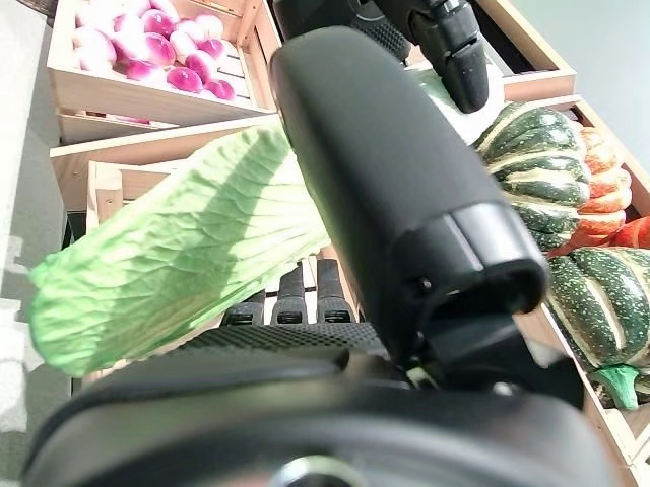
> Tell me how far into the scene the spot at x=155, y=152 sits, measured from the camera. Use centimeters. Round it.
I'd say 41 cm.
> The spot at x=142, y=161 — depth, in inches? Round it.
About 16 in from the camera.
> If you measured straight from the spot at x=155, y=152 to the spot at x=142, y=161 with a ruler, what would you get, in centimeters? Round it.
Somewhere around 2 cm.
